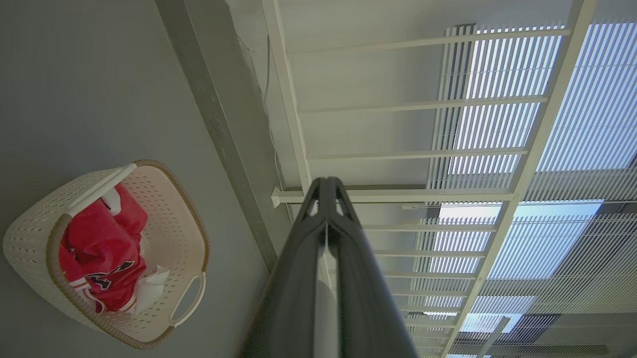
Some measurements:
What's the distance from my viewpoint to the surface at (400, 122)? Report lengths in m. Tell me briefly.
The surface at (400, 122) has a depth from the camera of 1.058m.
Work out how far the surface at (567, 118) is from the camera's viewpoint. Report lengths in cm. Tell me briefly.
The depth of the surface at (567, 118) is 91.4cm.
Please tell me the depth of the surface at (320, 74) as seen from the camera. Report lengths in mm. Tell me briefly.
The surface at (320, 74) sits 1005mm from the camera.
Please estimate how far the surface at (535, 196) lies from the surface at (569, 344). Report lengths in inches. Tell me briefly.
A string stretched from the surface at (535, 196) to the surface at (569, 344) would measure 64.7in.
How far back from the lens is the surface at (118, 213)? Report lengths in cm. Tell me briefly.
Measured from the camera, the surface at (118, 213) is 39.0cm away.
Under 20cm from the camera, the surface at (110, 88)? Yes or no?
No
